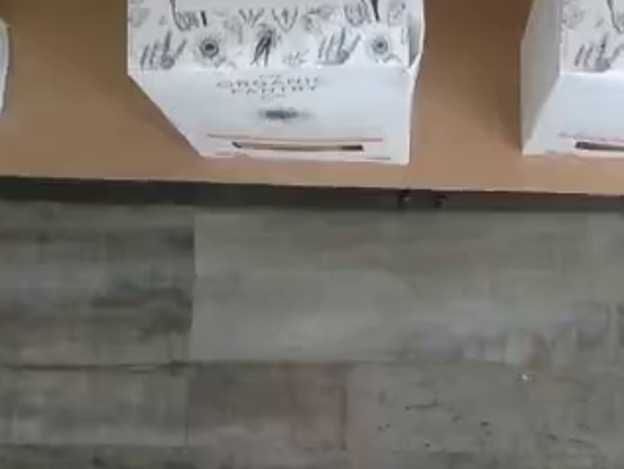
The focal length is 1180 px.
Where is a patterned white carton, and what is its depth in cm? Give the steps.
Location: (272, 42)
Edge pixels: (129, 43), (422, 46)
Span in the image = √((422 - 129)² + (46 - 43)²) = 293 px
Real span ≈ 12.3 cm
Depth = focal length · real span / span in the image = 1180 · 12.3 / 293 = 49.5 cm
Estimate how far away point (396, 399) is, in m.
0.723
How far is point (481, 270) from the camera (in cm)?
73.3
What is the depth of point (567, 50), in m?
0.491
